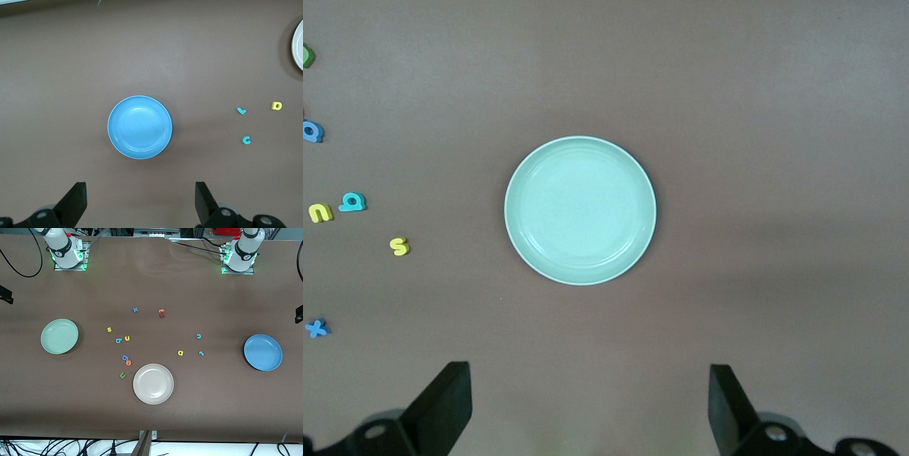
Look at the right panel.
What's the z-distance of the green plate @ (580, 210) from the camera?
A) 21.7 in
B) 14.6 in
A
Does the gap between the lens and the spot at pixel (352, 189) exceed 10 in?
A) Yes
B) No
A
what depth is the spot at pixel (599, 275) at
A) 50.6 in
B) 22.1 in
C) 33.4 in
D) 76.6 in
B
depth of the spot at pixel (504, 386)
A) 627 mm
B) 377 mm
A
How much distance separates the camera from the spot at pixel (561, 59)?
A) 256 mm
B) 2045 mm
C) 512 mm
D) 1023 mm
C
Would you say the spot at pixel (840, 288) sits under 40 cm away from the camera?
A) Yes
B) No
B
